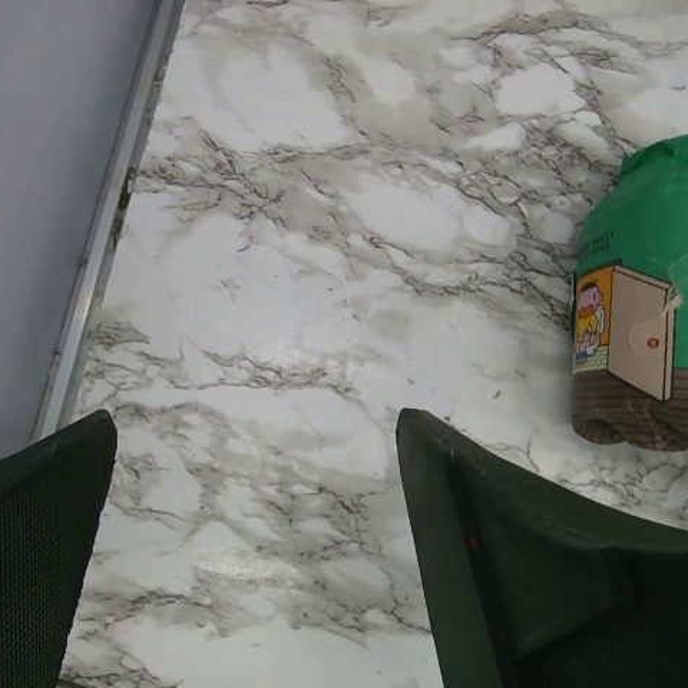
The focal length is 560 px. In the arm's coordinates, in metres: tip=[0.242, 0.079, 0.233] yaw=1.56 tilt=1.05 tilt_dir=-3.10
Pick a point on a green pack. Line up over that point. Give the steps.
Green pack: at (665, 287)
Spot straight below the gripper: (303, 439)
Gap right in the picture ≈ 0.182 m
Gap up in the picture ≈ 0.067 m
Picture right, in the arm's axes = (cos(yaw), sin(yaw)) = (cos(1.56), sin(1.56)) = (0.011, 1.000)
Picture up, in the arm's axes = (-sin(yaw), cos(yaw)) = (-1.000, 0.011)
Move = gap right · picture right + gap up · picture up = 0.182 · (0.011, 1.000) + 0.067 · (-1.000, 0.011) = (-0.065, 0.183) m
New position = tip + move = (0.242, 0.079) + (-0.065, 0.183) = (0.177, 0.262) m
Length of the move = √((-0.065)² + 0.183²) = 0.194 m
Lined up before moving (within 0.02 m)? 0.194 ≥ 0.02, so no
